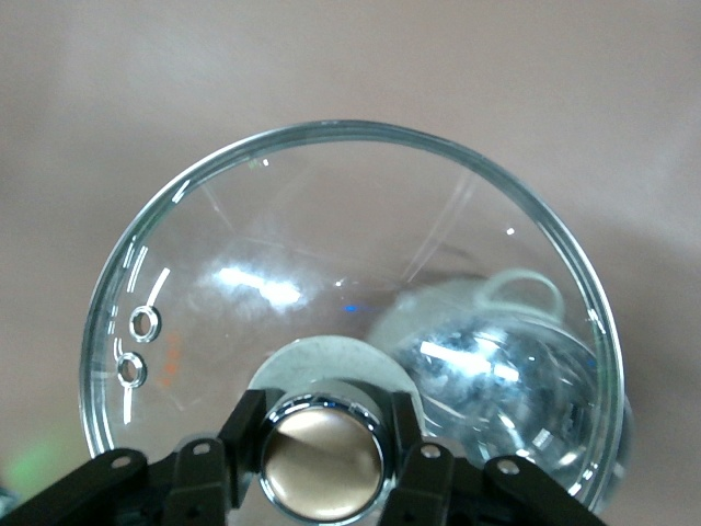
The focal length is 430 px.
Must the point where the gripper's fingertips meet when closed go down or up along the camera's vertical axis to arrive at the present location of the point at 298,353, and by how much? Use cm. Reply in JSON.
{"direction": "up", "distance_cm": 3.2}

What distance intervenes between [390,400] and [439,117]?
0.37 m

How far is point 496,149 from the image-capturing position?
45.0 cm

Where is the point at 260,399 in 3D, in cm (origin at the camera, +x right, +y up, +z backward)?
(-3.3, -4.7, -15.0)

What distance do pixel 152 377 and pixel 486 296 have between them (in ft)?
0.60

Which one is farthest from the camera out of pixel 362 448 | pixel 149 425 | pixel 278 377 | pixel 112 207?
pixel 112 207

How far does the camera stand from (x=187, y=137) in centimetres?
46.8

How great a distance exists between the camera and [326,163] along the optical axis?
0.44 m

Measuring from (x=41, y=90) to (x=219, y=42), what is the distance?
21.1 cm

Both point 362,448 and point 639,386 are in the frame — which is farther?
point 639,386

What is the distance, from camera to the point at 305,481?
132 mm

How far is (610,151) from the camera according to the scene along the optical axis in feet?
1.45

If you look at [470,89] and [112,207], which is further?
[112,207]

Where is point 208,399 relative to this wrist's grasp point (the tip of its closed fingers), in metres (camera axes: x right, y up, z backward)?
(-0.063, -0.004, -0.048)

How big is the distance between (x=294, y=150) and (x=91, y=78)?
247mm

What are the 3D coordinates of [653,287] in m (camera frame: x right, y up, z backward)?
(0.333, -0.022, -0.467)

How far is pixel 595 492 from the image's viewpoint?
19.2 centimetres

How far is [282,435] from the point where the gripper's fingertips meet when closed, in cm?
3.7

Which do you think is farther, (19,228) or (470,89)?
(19,228)

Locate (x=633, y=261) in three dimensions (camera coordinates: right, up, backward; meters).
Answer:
(0.308, 0.007, -0.463)

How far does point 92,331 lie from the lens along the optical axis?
196 millimetres

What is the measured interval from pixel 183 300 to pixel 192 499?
131 mm

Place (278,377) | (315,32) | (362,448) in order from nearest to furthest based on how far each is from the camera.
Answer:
(362,448), (278,377), (315,32)

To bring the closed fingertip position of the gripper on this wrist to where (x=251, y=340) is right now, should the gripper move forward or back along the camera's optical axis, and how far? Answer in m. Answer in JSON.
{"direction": "forward", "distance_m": 0.052}

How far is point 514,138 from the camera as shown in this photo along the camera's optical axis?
446 mm

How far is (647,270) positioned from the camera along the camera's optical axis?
46.4 cm

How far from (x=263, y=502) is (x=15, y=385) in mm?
511
